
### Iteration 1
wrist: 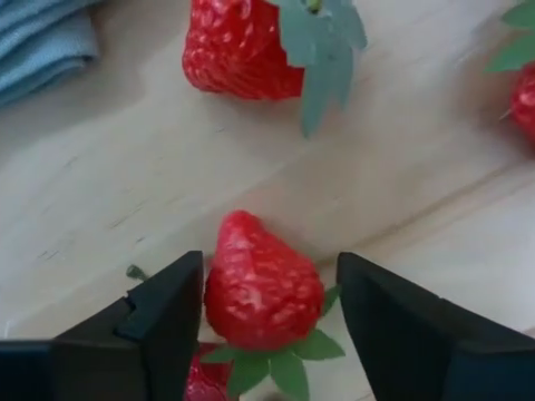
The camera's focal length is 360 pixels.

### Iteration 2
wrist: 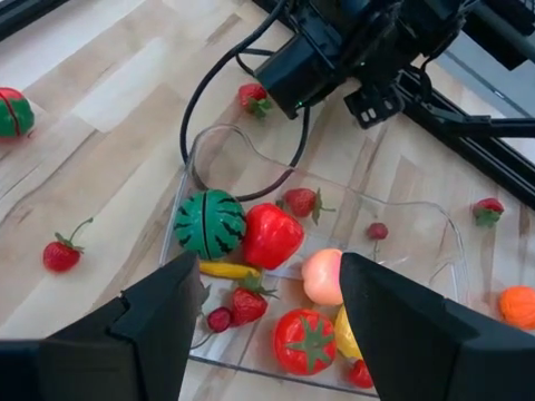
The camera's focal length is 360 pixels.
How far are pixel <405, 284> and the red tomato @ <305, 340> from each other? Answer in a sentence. distance from pixel <405, 284> to the red tomato @ <305, 340> is roughly 226 mm
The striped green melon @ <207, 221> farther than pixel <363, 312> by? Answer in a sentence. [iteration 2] The range offset of the striped green melon @ <207, 221> beyond pixel <363, 312> is 192 mm.
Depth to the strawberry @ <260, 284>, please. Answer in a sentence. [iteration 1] In camera coordinates, the strawberry @ <260, 284> has a depth of 83 mm.
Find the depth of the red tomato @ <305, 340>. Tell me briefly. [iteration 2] The red tomato @ <305, 340> sits 291 mm from the camera.
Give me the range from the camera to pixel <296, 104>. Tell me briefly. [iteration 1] The distance between the lens and pixel <296, 104> is 95 mm.
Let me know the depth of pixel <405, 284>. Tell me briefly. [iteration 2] Pixel <405, 284> lies at roughly 84 mm from the camera.
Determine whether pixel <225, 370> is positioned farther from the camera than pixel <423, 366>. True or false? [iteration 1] true
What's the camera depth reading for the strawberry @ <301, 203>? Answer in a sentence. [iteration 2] Looking through the camera, the strawberry @ <301, 203> is about 388 mm away.
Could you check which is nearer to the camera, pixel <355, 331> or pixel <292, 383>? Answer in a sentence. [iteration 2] Looking at pixel <355, 331> and pixel <292, 383>, what sits nearer the lens is pixel <355, 331>.
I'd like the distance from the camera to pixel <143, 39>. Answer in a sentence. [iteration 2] As far as I can tell, pixel <143, 39> is 412 mm from the camera.
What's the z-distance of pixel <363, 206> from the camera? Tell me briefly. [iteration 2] The camera sees pixel <363, 206> at a depth of 452 mm.
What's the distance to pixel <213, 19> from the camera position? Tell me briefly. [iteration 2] Pixel <213, 19> has a depth from the camera of 478 mm.
